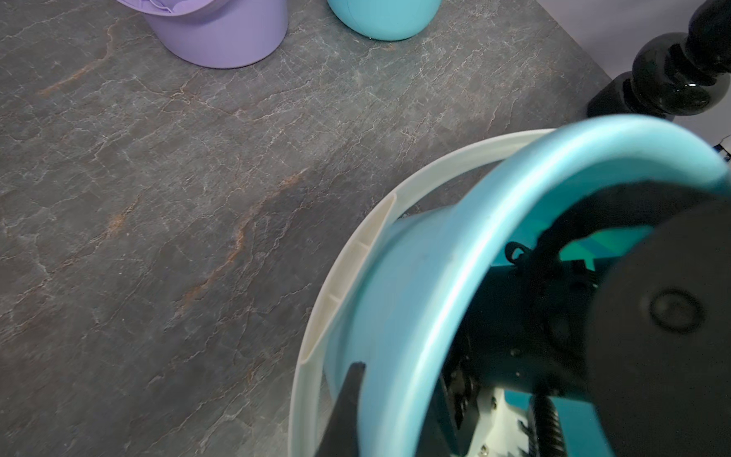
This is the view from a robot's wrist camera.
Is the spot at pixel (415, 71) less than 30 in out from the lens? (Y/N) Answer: Y
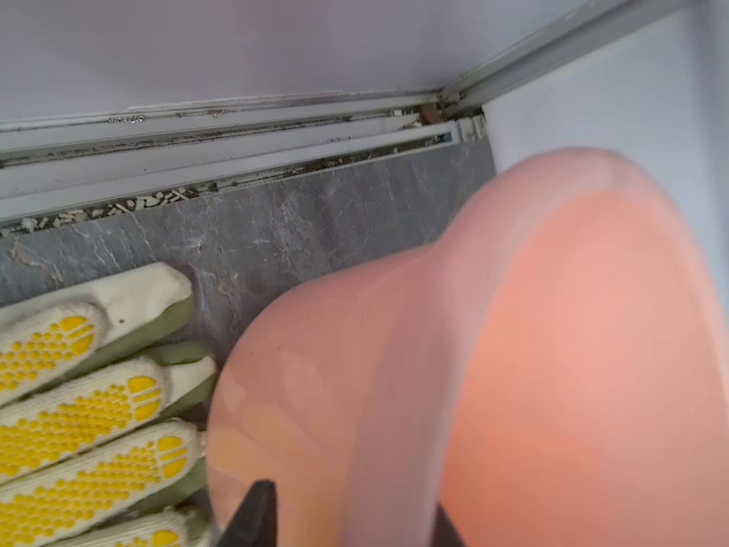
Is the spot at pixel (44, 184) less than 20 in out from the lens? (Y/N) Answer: Y
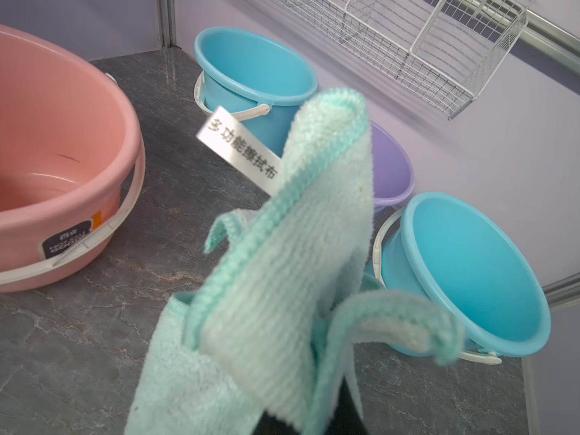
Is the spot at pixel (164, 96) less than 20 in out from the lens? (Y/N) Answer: N
